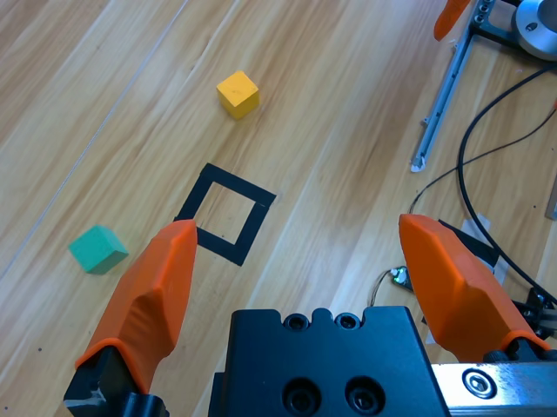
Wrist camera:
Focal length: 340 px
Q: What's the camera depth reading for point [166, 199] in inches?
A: About 17.4 inches.
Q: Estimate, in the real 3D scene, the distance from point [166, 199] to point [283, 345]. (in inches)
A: About 15.7 inches.
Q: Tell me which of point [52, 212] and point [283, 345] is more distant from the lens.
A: Point [52, 212].
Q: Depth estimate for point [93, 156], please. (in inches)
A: About 17.8 inches.
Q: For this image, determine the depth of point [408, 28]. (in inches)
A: About 20.2 inches.
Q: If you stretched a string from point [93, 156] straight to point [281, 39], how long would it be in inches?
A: About 12.3 inches.
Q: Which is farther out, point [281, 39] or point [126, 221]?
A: Point [281, 39].
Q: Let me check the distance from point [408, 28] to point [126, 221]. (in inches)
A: About 19.4 inches.
